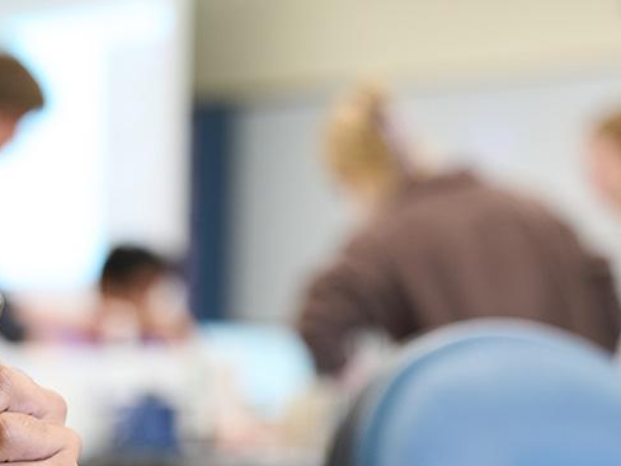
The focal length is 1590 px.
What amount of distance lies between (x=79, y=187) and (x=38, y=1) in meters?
0.67

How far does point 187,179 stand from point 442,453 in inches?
189

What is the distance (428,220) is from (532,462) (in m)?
2.37

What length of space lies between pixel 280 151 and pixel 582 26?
1.22 meters

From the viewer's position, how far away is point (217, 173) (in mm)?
6014

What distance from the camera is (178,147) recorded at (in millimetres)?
5684

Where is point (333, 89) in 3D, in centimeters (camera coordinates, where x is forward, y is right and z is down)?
(585, 8, -53)

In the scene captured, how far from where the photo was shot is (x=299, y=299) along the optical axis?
5.82 meters

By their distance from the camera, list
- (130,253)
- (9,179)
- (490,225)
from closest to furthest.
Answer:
1. (490,225)
2. (130,253)
3. (9,179)

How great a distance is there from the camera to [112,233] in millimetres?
5688

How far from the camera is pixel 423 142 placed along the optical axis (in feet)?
18.2

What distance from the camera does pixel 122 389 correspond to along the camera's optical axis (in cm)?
380

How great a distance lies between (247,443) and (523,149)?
1858 millimetres

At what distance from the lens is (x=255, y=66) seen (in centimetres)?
606

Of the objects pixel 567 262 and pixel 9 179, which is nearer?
pixel 567 262

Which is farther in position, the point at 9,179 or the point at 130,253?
the point at 9,179

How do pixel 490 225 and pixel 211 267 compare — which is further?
pixel 211 267

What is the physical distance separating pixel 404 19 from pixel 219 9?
85 centimetres

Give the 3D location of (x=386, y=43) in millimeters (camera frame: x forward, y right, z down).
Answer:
(5746, 271, -679)

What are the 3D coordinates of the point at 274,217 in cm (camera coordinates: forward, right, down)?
(591, -13, -6)

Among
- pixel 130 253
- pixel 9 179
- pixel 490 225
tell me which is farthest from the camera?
pixel 9 179

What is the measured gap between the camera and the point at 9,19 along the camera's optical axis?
5.45 m

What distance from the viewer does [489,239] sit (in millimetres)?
3489
